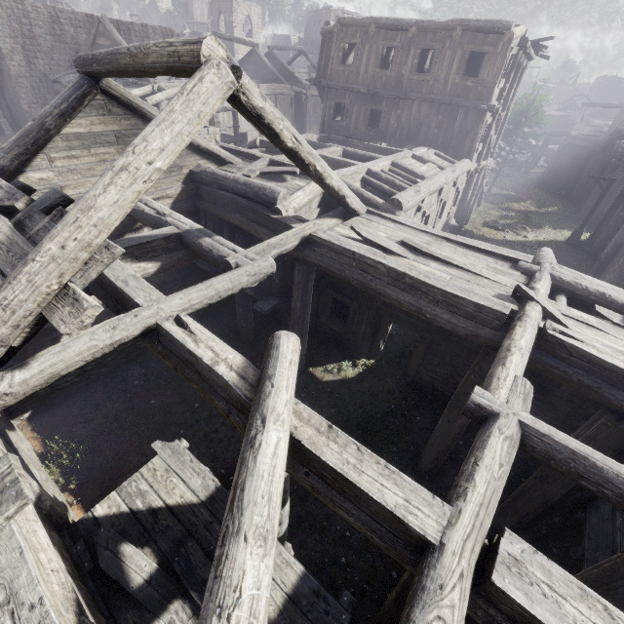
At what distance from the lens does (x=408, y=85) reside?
16391mm

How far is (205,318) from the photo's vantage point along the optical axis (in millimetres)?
12609

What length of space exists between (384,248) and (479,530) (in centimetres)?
540

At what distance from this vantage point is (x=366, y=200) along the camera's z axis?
29.4ft

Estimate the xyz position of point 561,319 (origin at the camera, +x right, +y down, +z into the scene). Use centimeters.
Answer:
(448, 13, 561)

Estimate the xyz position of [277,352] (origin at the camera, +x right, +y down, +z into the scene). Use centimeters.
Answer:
(-42, 49, 381)

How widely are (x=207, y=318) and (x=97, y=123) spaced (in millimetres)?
7197

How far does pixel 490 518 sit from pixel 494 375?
1883mm

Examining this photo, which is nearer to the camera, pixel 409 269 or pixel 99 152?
pixel 409 269

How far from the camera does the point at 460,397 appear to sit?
266 inches

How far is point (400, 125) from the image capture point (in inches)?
682

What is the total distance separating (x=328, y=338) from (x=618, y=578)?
942 centimetres

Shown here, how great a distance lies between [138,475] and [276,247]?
5.09 meters

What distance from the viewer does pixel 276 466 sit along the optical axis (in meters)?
2.73

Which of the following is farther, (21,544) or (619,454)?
(619,454)

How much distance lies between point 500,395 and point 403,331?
30.5ft

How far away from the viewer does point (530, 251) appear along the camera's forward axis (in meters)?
22.1

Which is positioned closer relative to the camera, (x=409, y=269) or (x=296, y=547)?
(x=409, y=269)

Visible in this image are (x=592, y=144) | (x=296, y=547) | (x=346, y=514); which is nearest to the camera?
(x=346, y=514)

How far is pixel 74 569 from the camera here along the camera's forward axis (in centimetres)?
427

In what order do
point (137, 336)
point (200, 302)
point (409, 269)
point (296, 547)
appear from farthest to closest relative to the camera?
point (296, 547) → point (409, 269) → point (200, 302) → point (137, 336)

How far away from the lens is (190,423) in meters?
9.17

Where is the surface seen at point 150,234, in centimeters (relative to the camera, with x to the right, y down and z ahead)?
(-336, -162, 650)
